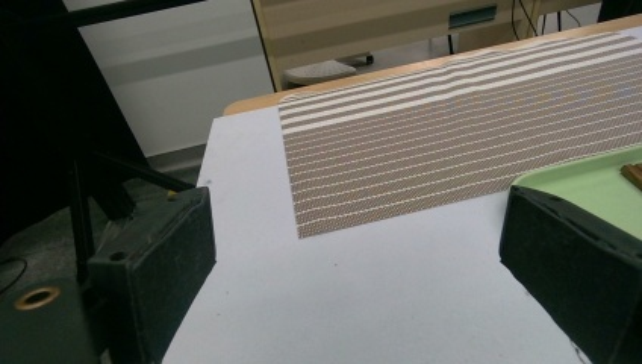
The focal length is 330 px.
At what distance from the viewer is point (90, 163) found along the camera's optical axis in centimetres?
108.4

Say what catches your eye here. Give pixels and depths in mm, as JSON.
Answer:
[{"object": "placemat", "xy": [453, 129], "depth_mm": 306}]

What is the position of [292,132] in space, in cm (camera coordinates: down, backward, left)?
(-5.3, -35.2, 3.1)

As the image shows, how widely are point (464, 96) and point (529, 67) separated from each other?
10.7 centimetres

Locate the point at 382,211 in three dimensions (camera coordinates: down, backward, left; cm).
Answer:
(2.1, -23.8, -4.4)

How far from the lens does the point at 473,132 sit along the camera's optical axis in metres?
0.296

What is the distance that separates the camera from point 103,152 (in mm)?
1097

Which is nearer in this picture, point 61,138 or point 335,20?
point 61,138

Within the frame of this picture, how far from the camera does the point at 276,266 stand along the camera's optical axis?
8.47 inches

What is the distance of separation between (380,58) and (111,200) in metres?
1.736

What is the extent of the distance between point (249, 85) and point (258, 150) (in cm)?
113.6

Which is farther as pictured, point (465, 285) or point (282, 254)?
point (282, 254)

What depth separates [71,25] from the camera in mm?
867

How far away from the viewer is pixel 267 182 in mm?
290

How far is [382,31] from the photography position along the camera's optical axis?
4.519 ft

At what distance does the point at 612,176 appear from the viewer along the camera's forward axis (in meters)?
0.224

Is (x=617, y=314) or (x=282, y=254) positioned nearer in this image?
(x=617, y=314)
